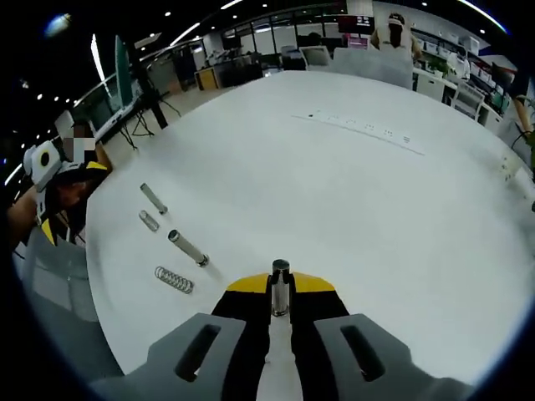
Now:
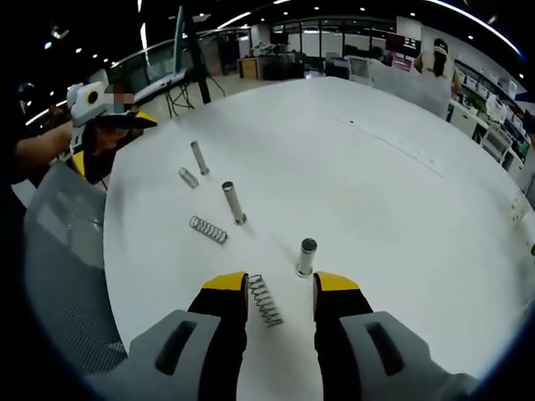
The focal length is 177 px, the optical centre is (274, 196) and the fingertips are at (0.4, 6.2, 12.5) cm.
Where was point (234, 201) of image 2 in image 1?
[187, 247]
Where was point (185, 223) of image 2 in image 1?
[152, 274]
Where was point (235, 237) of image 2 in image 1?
[200, 283]
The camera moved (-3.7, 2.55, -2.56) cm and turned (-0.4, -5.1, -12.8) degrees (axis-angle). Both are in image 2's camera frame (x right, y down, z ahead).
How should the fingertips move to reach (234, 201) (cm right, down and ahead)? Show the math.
Match in image 1: (187, 247)
Lens distortion: too large to triangulate
Estimated depth ≈ 18.1 cm
Right of the camera = (x - centre x) · depth / focal length = (234 - 274) · 18.1 / 177 = -4.1 cm
Down from the camera = (y - centre y) · depth / focal length = (201 - 196) · 18.1 / 177 = 0.5 cm
From the fingertips = (right, down, depth) - fingertips = (-4.1, 0.5, 18.1) - (0.4, 6.2, 12.5) = (-4.5, -5.7, 5.6) cm
If I closed now, would that point be between the fingertips? no
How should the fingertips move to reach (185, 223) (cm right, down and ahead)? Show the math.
Match in image 1: (152, 274)
Lens distortion: too large to triangulate
Estimated depth ≈ 21.2 cm
Right of the camera ≈ -11.9 cm
Down from the camera ≈ 3.6 cm
From the fingertips = (right, down, depth) - fingertips = (-11.9, 3.6, 21.2) - (0.4, 6.2, 12.5) = (-12.3, -2.6, 8.7) cm
If I closed now, would that point be between the fingertips? no
